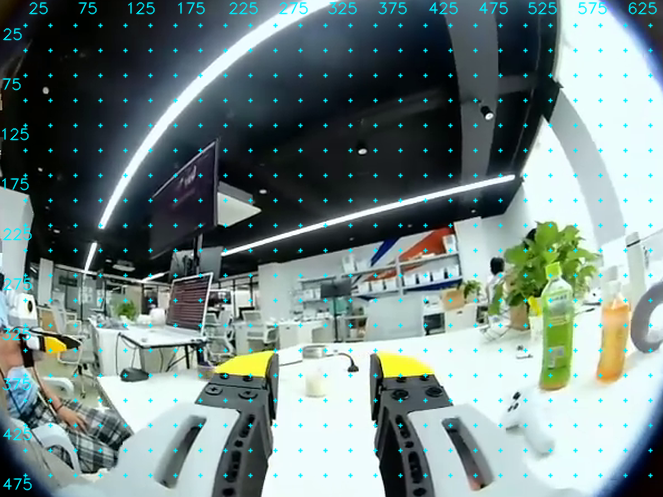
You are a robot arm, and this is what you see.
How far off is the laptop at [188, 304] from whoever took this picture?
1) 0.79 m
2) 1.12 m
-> 1
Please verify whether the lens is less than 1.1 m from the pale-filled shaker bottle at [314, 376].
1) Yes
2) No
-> 1
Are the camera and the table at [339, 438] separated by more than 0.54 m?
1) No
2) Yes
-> 1
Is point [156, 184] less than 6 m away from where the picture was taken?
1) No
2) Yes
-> 2
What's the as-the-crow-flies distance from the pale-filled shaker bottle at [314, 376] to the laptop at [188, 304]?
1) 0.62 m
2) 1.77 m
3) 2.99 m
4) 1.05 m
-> 1
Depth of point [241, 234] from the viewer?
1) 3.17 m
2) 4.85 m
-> 2
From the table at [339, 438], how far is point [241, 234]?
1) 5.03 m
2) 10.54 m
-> 1
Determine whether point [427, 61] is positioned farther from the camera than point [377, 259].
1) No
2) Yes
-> 1
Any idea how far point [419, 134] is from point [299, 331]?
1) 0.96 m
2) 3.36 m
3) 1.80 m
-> 2
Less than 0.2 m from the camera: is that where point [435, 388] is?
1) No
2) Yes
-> 2
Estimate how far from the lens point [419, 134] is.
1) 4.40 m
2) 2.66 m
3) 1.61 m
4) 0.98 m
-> 2
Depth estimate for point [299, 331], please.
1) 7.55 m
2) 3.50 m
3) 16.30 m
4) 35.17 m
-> 2
